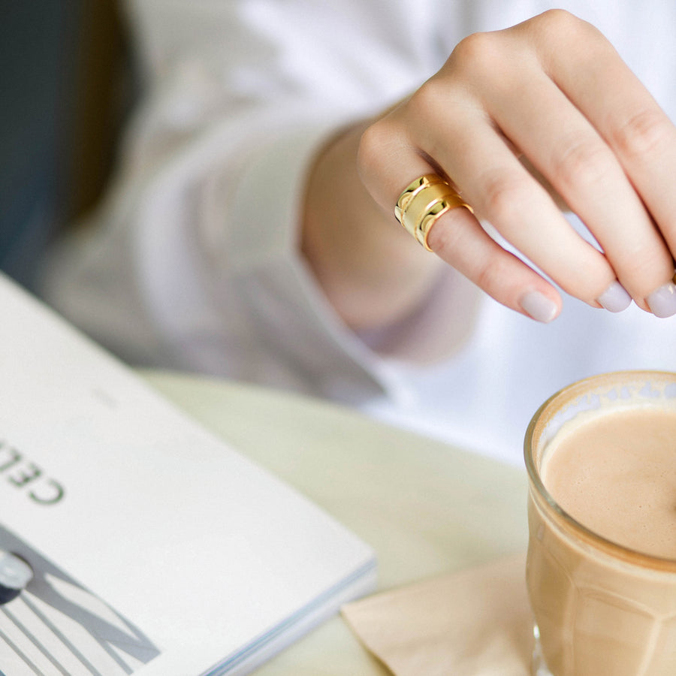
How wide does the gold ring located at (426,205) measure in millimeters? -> approximately 12 mm
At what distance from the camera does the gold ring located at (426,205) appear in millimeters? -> approximately 311 mm
